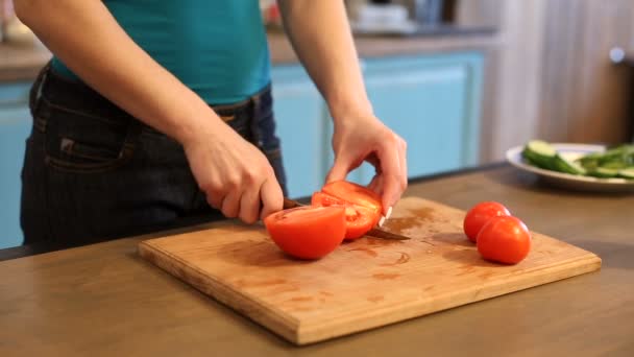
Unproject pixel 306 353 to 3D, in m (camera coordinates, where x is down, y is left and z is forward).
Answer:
(0.16, 0.01, 0.81)

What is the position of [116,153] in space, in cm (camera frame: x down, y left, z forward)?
(-4, 30, 129)

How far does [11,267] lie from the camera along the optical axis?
1.01 m

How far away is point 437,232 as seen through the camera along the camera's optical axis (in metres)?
1.17

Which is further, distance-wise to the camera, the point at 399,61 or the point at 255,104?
the point at 399,61

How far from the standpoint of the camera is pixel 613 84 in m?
4.07

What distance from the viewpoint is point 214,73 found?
1.34 metres

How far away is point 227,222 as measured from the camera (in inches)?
47.9

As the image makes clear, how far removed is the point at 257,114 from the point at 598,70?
299 cm

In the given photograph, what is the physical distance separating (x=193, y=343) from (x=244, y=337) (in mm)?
53

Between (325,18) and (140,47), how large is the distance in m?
0.32

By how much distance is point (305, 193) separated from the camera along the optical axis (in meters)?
2.73

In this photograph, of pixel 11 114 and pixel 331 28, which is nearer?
pixel 331 28

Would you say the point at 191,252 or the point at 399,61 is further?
the point at 399,61

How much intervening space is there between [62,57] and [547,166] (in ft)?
2.73

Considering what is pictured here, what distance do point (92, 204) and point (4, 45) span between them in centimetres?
117

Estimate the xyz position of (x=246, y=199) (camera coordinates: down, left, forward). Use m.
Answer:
(0.03, 0.09, 1.09)

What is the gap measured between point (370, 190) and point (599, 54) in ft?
10.2

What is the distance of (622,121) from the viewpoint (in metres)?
4.16

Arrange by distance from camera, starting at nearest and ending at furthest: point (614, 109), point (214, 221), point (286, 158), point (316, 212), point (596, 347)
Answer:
point (596, 347) < point (316, 212) < point (214, 221) < point (286, 158) < point (614, 109)

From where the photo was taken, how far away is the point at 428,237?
1.14 meters

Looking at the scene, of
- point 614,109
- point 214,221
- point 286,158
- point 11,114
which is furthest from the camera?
point 614,109

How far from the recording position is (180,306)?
909mm
